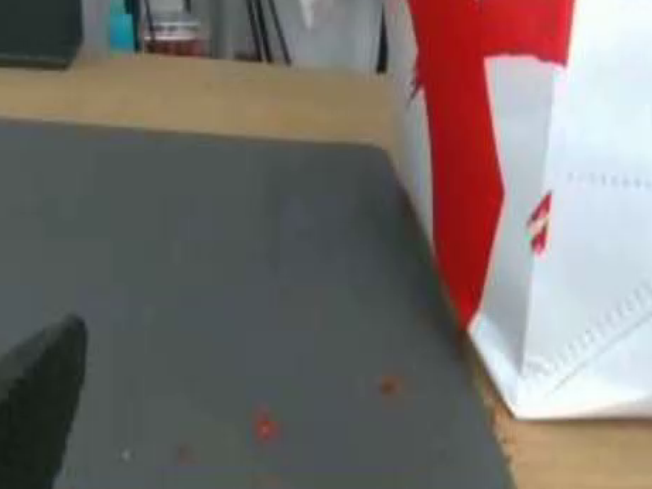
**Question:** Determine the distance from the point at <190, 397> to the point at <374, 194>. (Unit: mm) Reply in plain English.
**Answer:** The vector from the point at <190, 397> to the point at <374, 194> has a length of 267 mm.

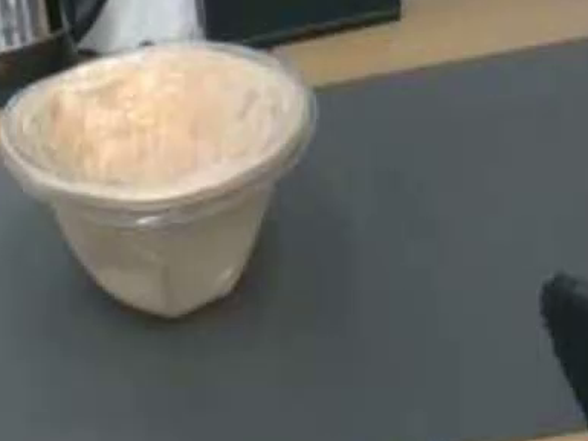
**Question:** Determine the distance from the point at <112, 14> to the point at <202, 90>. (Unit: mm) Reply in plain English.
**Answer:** The vector from the point at <112, 14> to the point at <202, 90> has a length of 449 mm.

